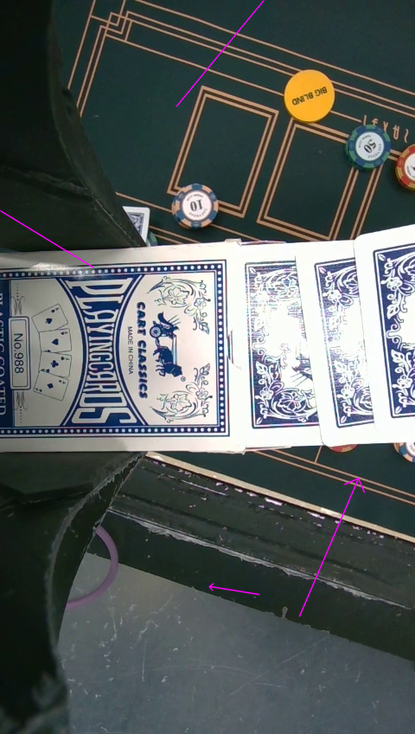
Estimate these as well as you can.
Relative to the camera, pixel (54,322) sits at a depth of 6.8 cm.
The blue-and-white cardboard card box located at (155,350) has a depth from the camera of 11.5 cm.
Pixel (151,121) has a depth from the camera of 35.6 cm.
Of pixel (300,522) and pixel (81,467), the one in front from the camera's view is pixel (81,467).
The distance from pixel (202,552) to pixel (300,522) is 10.3 cm.
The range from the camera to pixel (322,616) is 37.2 cm.
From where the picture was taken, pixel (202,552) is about 37.1 cm away.
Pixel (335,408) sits 11.5 cm from the camera.
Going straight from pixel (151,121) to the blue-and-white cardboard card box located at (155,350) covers 34.0 cm.
